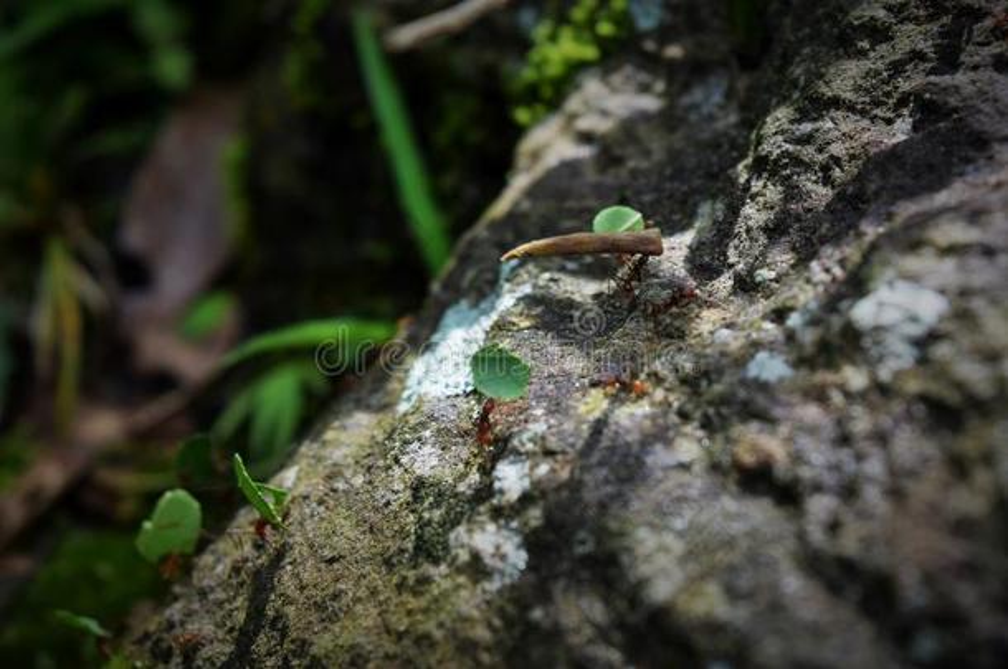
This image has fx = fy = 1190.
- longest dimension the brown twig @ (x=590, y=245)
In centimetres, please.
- 2 centimeters
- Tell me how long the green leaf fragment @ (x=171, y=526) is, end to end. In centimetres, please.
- 1 centimeter
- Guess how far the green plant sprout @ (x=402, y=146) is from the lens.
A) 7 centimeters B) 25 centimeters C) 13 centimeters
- B
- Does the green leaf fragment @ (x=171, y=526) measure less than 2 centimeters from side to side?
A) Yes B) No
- A
